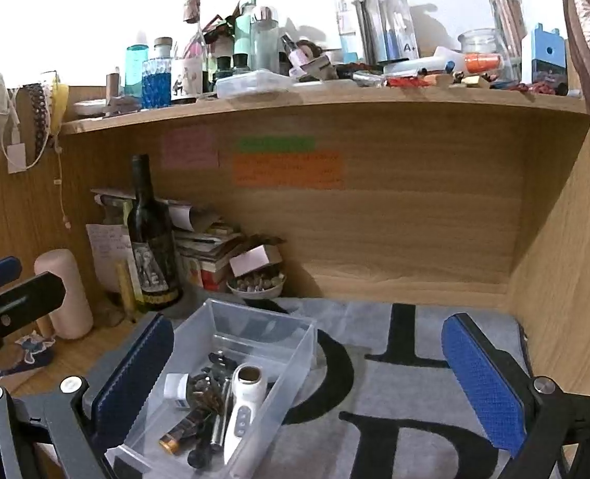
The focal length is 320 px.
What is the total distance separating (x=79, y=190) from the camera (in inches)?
20.39

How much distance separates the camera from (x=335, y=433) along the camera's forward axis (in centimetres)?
31.1

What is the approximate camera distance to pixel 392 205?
53.4cm

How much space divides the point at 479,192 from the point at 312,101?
34.4 centimetres

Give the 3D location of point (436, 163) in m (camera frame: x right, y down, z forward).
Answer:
(0.233, -0.125, 0.486)

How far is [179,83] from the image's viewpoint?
37.5cm

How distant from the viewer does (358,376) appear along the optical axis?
1.305ft

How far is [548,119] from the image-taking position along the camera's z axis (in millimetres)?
321

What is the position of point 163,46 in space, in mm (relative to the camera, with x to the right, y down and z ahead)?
(-201, -288, 390)

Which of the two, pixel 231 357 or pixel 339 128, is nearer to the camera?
pixel 231 357

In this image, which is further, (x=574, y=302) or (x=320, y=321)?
(x=320, y=321)

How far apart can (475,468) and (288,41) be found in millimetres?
596

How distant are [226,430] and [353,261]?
380 millimetres

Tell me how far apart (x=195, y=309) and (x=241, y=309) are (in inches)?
6.18

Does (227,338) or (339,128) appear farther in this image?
(339,128)

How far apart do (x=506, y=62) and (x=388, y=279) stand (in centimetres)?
42.2

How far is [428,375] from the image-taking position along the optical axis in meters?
0.380

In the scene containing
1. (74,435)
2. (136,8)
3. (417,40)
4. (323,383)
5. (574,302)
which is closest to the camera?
(74,435)

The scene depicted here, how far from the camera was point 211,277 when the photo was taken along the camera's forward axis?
22.13 inches

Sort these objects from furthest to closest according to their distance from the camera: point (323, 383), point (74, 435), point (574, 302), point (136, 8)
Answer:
1. point (136, 8)
2. point (323, 383)
3. point (574, 302)
4. point (74, 435)

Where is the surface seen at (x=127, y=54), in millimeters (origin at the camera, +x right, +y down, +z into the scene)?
(-314, -337, 462)

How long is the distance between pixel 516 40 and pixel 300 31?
1.211 feet

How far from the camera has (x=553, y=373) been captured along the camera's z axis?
27.4 centimetres
